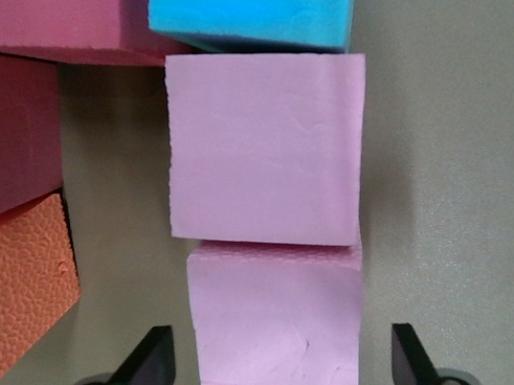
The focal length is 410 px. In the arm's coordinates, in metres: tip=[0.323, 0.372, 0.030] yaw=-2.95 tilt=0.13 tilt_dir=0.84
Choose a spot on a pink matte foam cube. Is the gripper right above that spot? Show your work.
Pink matte foam cube: at (276, 309)
Where the gripper would land: (283, 333)
Error right in the picture ~ 0.001 m
Error up in the picture ~ 0.022 m
Picture right, in the arm's axes = (cos(yaw), sin(yaw)) = (cos(-2.95), sin(-2.95)) = (-0.982, -0.190)
Picture up, in the arm's axes = (-sin(yaw), cos(yaw)) = (0.190, -0.982)
Move = error right * picture right + error up * picture up = 0.001 * (-0.982, -0.190) + 0.022 * (0.190, -0.982) = (0.003, -0.022) m
Goal = tip + move = (0.323, 0.372) + (0.003, -0.022) = (0.326, 0.350) m
Length of the move = sqrt(0.003**2 + (-0.022)**2) = 0.022 m
Lined up (within 0.02 m)? 0.022 >= 0.02, so no
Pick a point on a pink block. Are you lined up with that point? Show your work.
Pink block: at (267, 126)
Where the gripper would land: (283, 333)
Error right in the picture ~ 0.000 m
Error up in the picture ~ 0.085 m
Picture right, in the arm's axes = (cos(yaw), sin(yaw)) = (cos(-2.95), sin(-2.95)) = (-0.982, -0.190)
Picture up, in the arm's axes = (-sin(yaw), cos(yaw)) = (0.190, -0.982)
Move = error right * picture right + error up * picture up = 0.000 * (-0.982, -0.190) + 0.085 * (0.190, -0.982) = (0.016, -0.083) m
Goal = tip + move = (0.323, 0.372) + (0.016, -0.083) = (0.339, 0.289) m
Length of the move = sqrt(0.016**2 + (-0.083)**2) = 0.085 m
Lined up (within 0.02 m)? 0.085 >= 0.02, so no
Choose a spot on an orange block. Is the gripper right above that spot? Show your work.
Orange block: at (25, 275)
Where the gripper would land: (283, 333)
Error right in the picture ~ -0.112 m
Error up in the picture ~ 0.020 m
Picture right, in the arm's axes = (cos(yaw), sin(yaw)) = (cos(-2.95), sin(-2.95)) = (-0.982, -0.190)
Picture up, in the arm's axes = (-sin(yaw), cos(yaw)) = (0.190, -0.982)
Move = error right * picture right + error up * picture up = -0.112 * (-0.982, -0.190) + 0.020 * (0.190, -0.982) = (0.114, 0.002) m
Goal = tip + move = (0.323, 0.372) + (0.114, 0.002) = (0.437, 0.374) m
Length of the move = sqrt(0.114**2 + 0.002**2) = 0.114 m
Lined up (within 0.02 m)? 0.114 >= 0.02, so no
